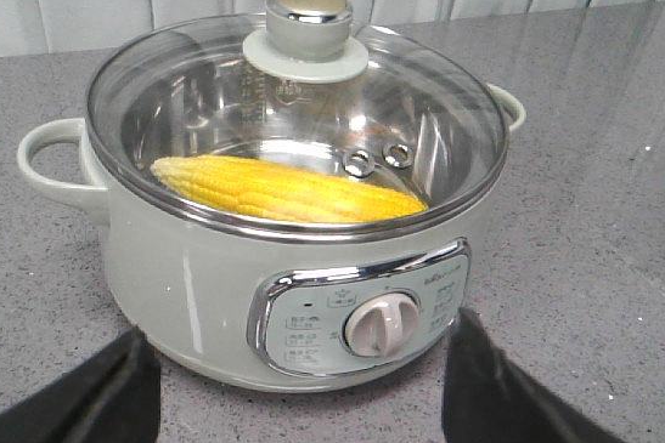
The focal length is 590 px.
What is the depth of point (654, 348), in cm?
41.1
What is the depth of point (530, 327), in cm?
41.6
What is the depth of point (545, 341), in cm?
40.8
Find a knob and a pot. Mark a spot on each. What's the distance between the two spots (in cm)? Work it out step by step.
Knob: at (382, 324), depth ~ 29.2 cm
Pot: at (265, 305), depth ~ 28.0 cm
Offset in the image plane ~ 5.7 cm
Depth offset = 29.2 - 28.0 = 1.2 cm
Distance = sqrt(offset in the image plane**2 + depth offset**2) = sqrt(5.7**2 + 1.2**2) = 5.8 cm
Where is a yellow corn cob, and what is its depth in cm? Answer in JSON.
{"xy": [252, 187], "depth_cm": 32.9}
